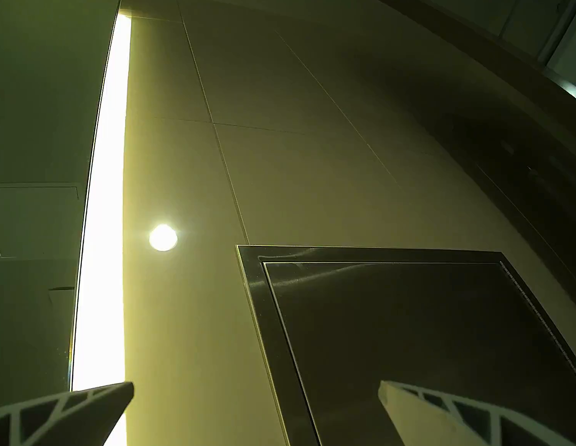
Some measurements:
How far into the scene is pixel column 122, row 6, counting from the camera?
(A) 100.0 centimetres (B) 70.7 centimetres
(A)
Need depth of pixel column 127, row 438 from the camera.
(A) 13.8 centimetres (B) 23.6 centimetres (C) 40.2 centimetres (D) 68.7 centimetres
(B)
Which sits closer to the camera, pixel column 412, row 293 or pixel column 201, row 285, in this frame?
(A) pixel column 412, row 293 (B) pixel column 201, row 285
(B)
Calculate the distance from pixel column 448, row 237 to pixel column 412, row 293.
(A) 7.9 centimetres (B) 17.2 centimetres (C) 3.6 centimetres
(B)
